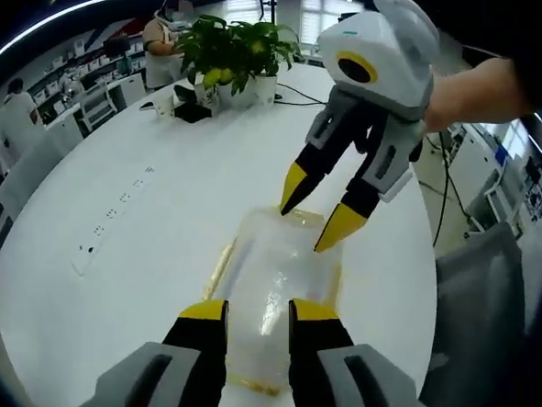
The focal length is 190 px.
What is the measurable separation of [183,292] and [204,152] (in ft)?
0.957

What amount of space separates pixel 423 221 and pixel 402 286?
16.6 cm

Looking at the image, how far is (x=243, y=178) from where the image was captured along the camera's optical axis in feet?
1.129

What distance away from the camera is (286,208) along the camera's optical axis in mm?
187

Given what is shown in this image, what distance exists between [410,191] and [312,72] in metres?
1.183

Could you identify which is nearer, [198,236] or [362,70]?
[362,70]

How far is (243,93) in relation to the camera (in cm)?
51.5

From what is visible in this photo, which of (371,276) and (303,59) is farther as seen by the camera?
(303,59)

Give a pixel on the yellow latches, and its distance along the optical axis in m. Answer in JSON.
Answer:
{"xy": [218, 270], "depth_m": 0.232}

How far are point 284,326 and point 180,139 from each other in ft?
1.515

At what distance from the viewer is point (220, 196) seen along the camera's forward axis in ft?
1.032

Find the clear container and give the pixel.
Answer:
(276, 291)

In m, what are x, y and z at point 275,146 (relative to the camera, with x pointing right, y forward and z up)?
(0.011, 0.419, 0.126)

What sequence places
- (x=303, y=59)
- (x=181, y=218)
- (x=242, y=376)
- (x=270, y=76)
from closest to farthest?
(x=242, y=376) → (x=181, y=218) → (x=270, y=76) → (x=303, y=59)

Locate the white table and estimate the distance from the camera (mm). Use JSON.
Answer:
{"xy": [134, 259], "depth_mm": 226}

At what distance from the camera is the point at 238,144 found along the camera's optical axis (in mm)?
417

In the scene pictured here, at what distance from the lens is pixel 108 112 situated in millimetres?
1759

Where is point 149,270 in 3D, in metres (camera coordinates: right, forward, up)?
(-0.168, 0.219, -0.092)

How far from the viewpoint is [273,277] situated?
0.231 m

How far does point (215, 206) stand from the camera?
0.986ft
